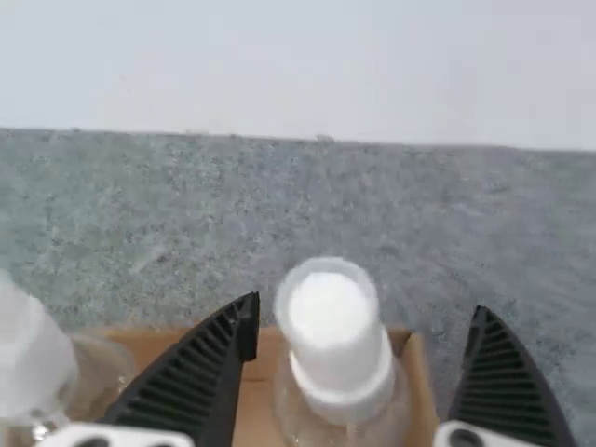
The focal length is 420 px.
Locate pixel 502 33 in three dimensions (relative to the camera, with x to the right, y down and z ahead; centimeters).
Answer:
(14.2, -12.8, 29.0)

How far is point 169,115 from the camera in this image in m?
0.358

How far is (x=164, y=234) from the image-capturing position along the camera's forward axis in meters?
0.309

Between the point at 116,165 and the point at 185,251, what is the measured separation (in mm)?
108

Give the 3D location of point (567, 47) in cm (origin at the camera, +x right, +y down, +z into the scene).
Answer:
(18.9, -12.1, 29.2)

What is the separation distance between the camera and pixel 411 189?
0.320m

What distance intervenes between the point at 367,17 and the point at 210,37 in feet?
0.363

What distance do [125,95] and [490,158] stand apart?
297 millimetres

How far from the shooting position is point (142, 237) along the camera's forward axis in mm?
310

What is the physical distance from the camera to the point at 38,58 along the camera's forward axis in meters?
0.326

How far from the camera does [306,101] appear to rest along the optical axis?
33.8cm

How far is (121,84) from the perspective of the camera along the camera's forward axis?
0.339 metres

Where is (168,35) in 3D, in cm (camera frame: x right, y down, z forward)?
(-9.1, -13.3, 30.5)

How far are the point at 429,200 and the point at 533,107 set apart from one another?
0.369 feet

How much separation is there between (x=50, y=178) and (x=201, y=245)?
0.473 feet

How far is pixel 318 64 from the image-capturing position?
1.031 ft

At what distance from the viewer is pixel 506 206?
304 mm

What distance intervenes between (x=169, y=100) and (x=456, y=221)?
0.243m
